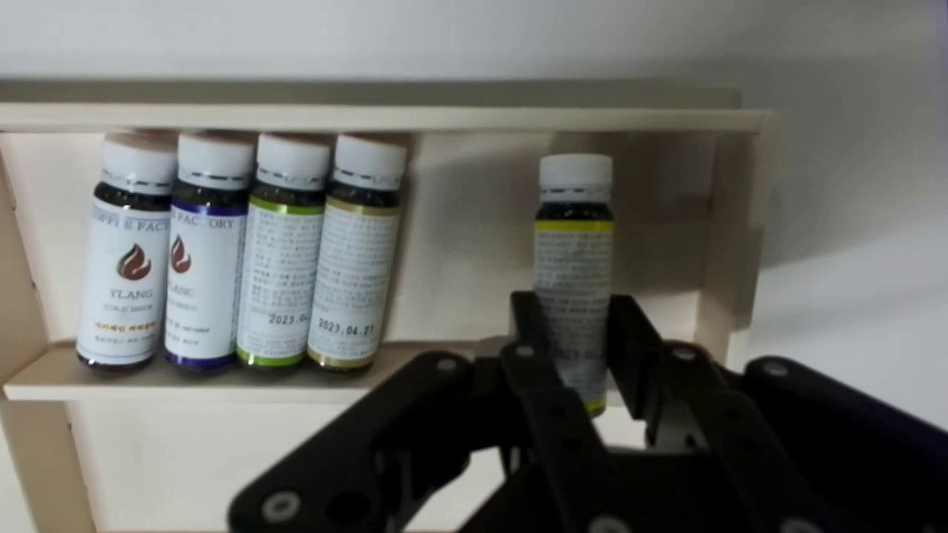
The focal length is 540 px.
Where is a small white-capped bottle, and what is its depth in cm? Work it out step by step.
Position in the image: (574, 256)
Edge pixels: (532, 282), (611, 286)
Size in pixels = √((611 − 532)² + (286 − 282)²) = 79 px
Actual size ≈ 2.3 cm
Distance from the camera = focal length × actual size / size in pixels = 540 × 2.3 / 79 = 15.7 cm
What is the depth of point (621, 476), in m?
0.080
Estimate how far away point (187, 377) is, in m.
0.183
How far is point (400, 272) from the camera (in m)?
0.194
